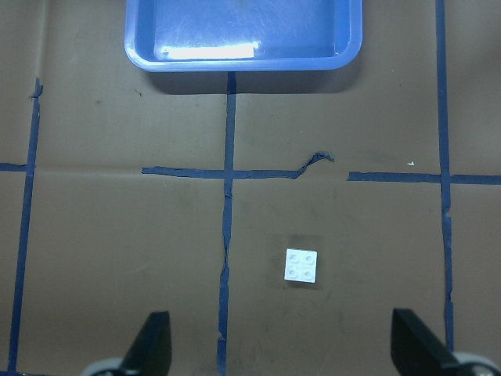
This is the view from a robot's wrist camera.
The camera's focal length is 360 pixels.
Is the blue tray at (173, 35) left or right of the robot hand? left
Check the wrist cam and decide if the hand goes up or down to aim at the blue tray at (173, 35). up
How much approach distance remains between the fingertips and the blue tray at (173, 35)? (Unit: cm) Roughly is fine. 31 cm
